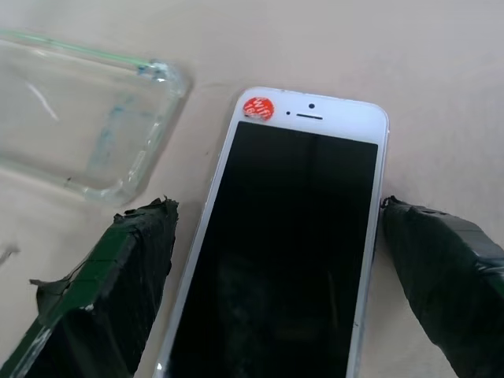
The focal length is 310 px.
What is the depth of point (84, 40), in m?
0.142
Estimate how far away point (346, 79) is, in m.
0.121
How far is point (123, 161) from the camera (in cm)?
11.9
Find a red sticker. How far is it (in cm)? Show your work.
Position in the image: (257, 108)
Endpoints: (244, 104), (273, 110)
Apparent size = sqrt((273 - 244)**2 + (110 - 104)**2) = 30 px
Actual size ~ 1.1 cm
Distance = focal length * actual size / apparent size = 310 * 1.1 / 30 = 11.4 cm
